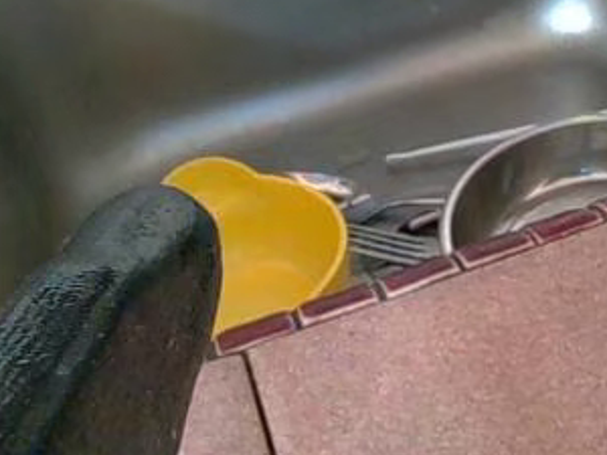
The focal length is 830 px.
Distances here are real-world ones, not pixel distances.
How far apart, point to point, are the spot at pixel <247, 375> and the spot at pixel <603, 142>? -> 12.8 inches.
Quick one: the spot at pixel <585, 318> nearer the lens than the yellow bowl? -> Yes.
